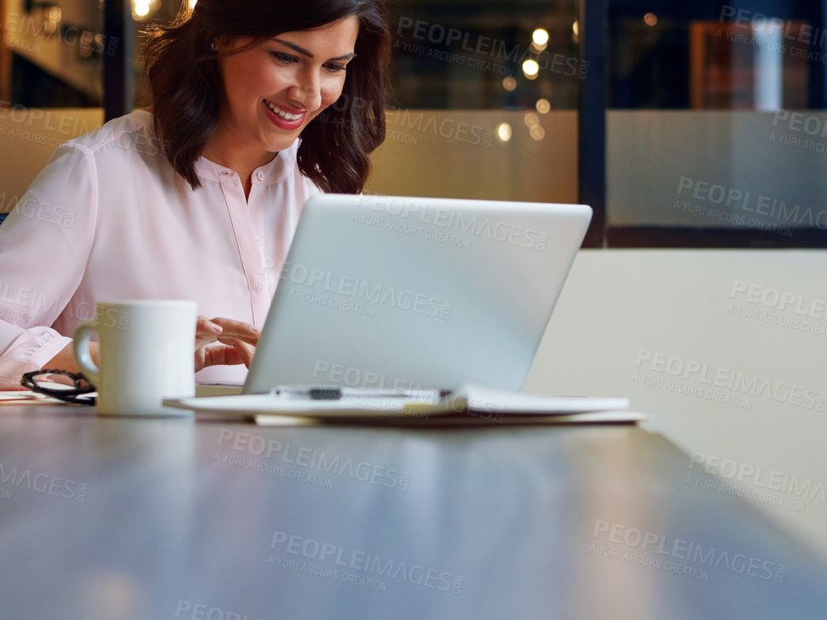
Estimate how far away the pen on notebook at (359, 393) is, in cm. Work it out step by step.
Opposite edges: (271, 393), (446, 393)
Real span: about 17.3 cm
Span in pixels = 446 - 271 = 175 px
Focal length: about 1150 px
Depth = focal length * real span / span in pixels = 1150 * 17.3 / 175 = 113.7 cm
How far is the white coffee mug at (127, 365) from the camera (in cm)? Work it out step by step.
Opposite edges: (72, 345), (195, 345)
Real span: about 12.3 cm
Span in pixels = 195 - 72 = 123 px
Depth = focal length * real span / span in pixels = 1150 * 12.3 / 123 = 115.0 cm
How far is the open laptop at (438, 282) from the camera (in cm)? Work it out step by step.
Opposite edges: (245, 390), (591, 212)
Real span: about 39.2 cm
Span in pixels = sqrt((591 - 245)^2 + (390 - 212)^2) = 389 px
Depth = focal length * real span / span in pixels = 1150 * 39.2 / 389 = 115.9 cm
